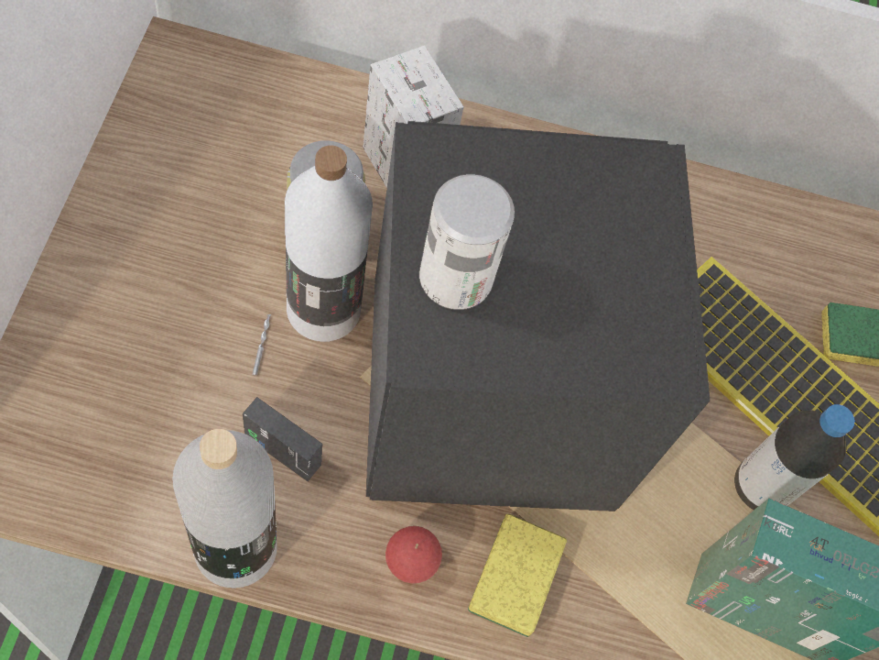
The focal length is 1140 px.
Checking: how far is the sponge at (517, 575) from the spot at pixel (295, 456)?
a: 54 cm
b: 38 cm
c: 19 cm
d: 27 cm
d

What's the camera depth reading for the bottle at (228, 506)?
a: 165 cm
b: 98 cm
b

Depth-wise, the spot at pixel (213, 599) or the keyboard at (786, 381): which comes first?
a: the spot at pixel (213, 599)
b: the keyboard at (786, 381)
b

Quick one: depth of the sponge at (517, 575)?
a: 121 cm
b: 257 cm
a

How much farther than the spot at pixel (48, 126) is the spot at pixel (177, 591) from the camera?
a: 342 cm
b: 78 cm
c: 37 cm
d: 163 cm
b

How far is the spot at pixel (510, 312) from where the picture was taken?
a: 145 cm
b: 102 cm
b

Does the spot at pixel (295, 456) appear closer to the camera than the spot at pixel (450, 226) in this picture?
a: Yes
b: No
b

